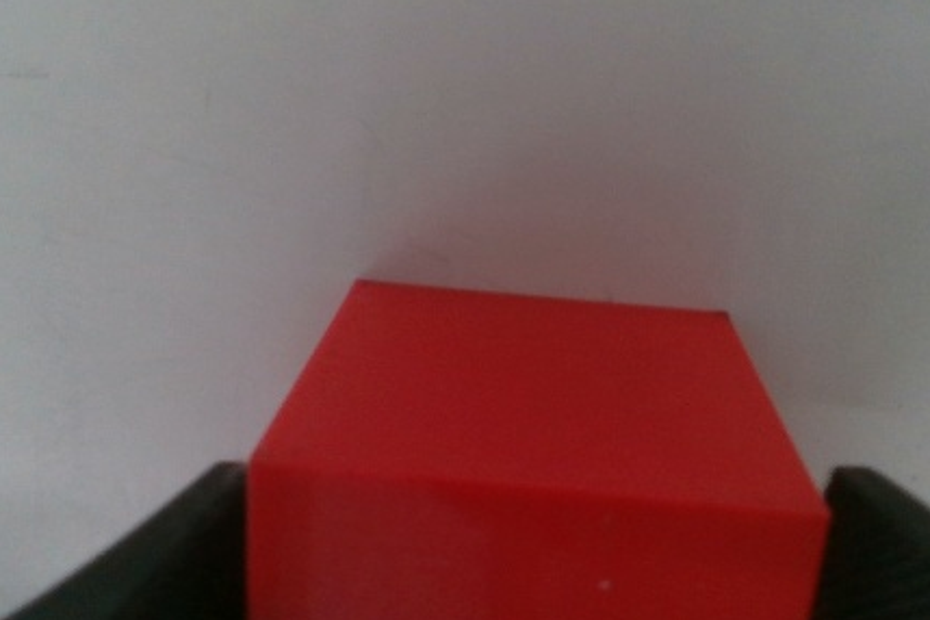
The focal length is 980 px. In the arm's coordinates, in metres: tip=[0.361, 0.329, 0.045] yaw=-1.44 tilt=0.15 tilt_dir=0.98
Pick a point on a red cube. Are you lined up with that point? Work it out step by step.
Red cube: at (536, 473)
Going straight down, the gripper lands at: (535, 537)
Error right in the picture ~ 0.001 m
Error up in the picture ~ 0.021 m
Picture right, in the arm's axes = (cos(yaw), sin(yaw)) = (cos(-1.44), sin(-1.44)) = (0.130, -0.991)
Picture up, in the arm's axes = (-sin(yaw), cos(yaw)) = (0.991, 0.130)
Move = error right * picture right + error up * picture up = 0.001 * (0.130, -0.991) + 0.021 * (0.991, 0.130) = (0.021, 0.002) m
Goal = tip + move = (0.361, 0.329) + (0.021, 0.002) = (0.382, 0.331) m
Distance to move = sqrt(0.021**2 + 0.002**2) = 0.021 m
Lined up (within 0.02 m)? 0.021 >= 0.02, so no
